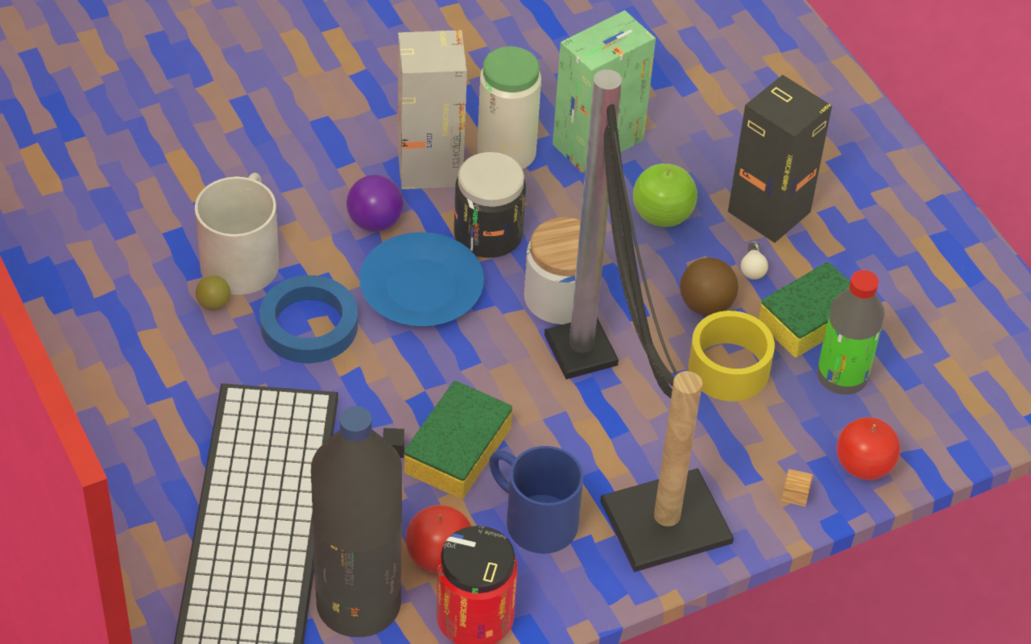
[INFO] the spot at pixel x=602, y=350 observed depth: 2.67m
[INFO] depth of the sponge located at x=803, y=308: 2.69m
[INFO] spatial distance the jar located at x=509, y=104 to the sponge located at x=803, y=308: 0.42m
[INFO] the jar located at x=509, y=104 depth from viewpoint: 2.77m
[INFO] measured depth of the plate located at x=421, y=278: 2.74m
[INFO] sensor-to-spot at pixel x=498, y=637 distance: 2.42m
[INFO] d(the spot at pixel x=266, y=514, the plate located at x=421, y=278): 0.38m
